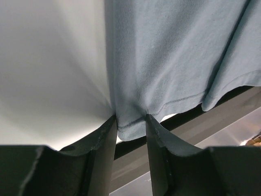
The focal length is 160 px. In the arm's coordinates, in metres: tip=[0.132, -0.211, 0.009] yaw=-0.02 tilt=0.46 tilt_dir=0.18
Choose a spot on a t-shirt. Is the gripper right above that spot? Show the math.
T-shirt: pixel (171, 61)
Where the gripper would land: (126, 114)
Offset right in the picture ≈ 0.043 m
Offset up in the picture ≈ 0.046 m
Picture right, in the arm's axes = (cos(yaw), sin(yaw)) = (cos(-0.02), sin(-0.02)) = (1.000, -0.020)
Picture up, in the arm's axes = (-sin(yaw), cos(yaw)) = (0.020, 1.000)
Move = offset right · picture right + offset up · picture up = 0.043 · (1.000, -0.020) + 0.046 · (0.020, 1.000) = (0.044, 0.045) m
Target = tip + move = (0.132, -0.211) + (0.044, 0.045) = (0.176, -0.166) m
Distance to move = √(0.044² + 0.045²) = 0.063 m
Lined up (within 0.02 m)? 0.063 ≥ 0.02, so no
